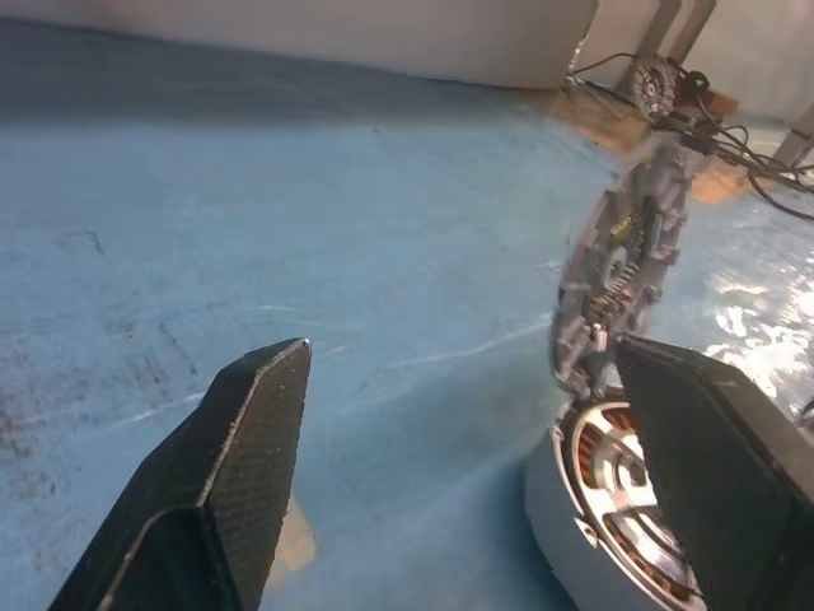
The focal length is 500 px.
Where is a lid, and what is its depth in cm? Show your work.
Location: (626, 251)
Endpoints: (567, 390), (675, 134)
Size in pixels = sqrt((675 - 567)**2 + (390 - 134)**2) = 278 px
Real size ~ 9.4 cm
Depth = focal length * real size / size in pixels = 500 * 9.4 / 278 = 16.9 cm
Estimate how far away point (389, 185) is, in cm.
36.4
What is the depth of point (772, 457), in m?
0.061
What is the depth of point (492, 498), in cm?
17.7
